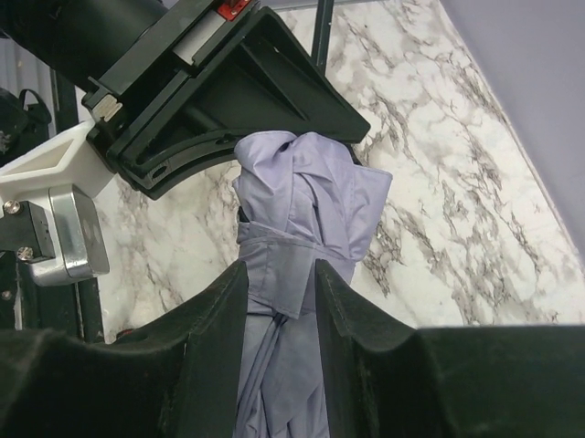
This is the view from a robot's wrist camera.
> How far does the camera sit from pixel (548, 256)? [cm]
About 56.3cm
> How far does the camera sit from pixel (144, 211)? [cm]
About 51.5cm
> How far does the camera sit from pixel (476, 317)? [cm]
About 51.6cm
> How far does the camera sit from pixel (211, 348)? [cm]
About 8.0cm
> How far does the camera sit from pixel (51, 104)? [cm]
About 55.7cm
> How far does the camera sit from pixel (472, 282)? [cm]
About 53.3cm
